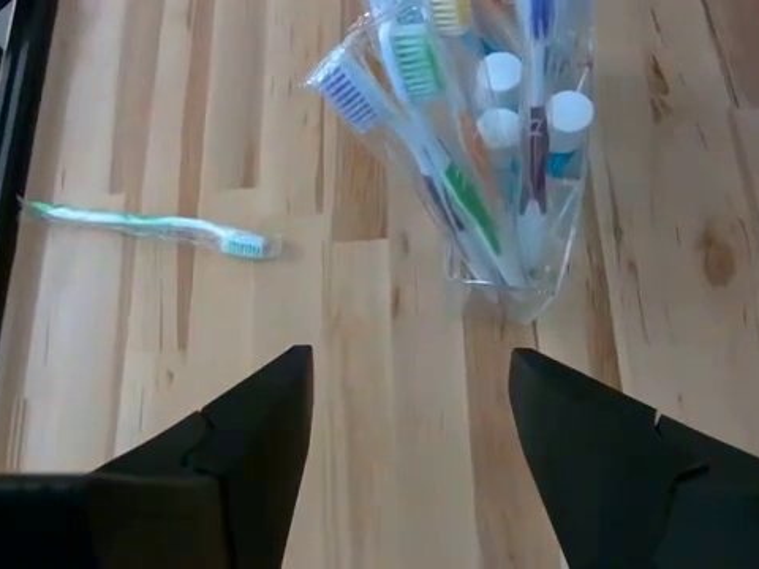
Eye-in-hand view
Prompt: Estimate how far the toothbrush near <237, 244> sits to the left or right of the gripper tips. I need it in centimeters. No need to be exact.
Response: left by 10

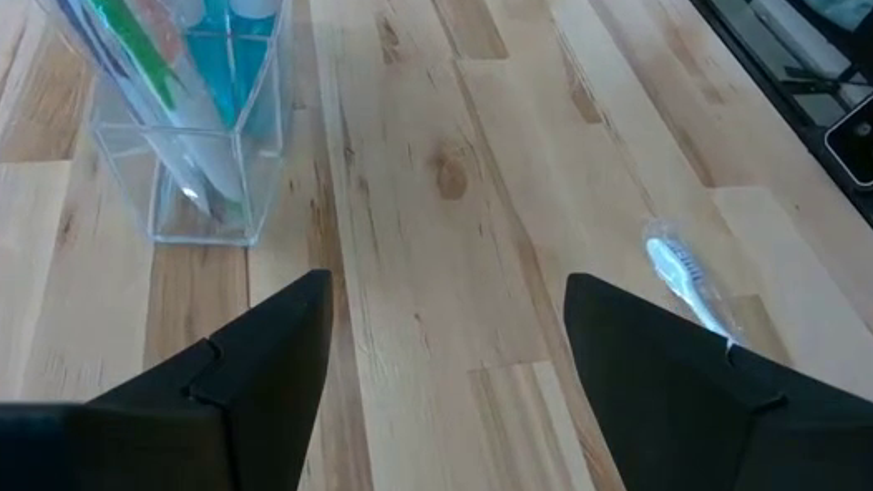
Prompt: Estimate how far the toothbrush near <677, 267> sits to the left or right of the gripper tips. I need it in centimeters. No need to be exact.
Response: right by 13

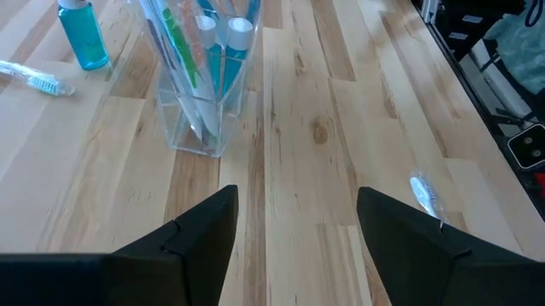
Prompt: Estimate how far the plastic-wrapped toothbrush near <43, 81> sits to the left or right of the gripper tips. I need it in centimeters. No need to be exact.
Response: left by 25

